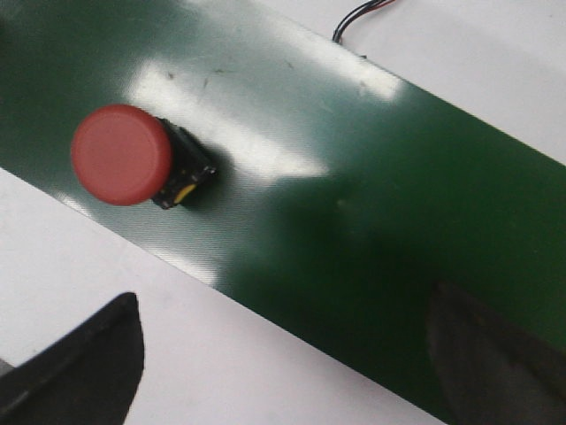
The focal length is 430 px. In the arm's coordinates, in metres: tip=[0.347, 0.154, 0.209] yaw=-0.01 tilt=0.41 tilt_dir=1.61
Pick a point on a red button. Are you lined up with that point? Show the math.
Red button: pixel (120, 148)
Spot straight below the gripper: (294, 272)
Offset right in the image ~ -0.065 m
Offset up in the image ~ 0.057 m
Image right, in the arm's axes = (cos(yaw), sin(yaw)) = (cos(-0.01), sin(-0.01)) = (1.000, -0.010)
Image up, in the arm's axes = (-sin(yaw), cos(yaw)) = (0.010, 1.000)
Move = offset right * image right + offset up * image up = -0.065 * (1.000, -0.010) + 0.057 * (0.010, 1.000) = (-0.064, 0.058) m
Goal = tip + move = (0.347, 0.154) + (-0.064, 0.058) = (0.283, 0.212) m
Distance to move = sqrt((-0.064)**2 + 0.058**2) = 0.086 m
Lined up (within 0.02 m)? 0.086 >= 0.02, so no
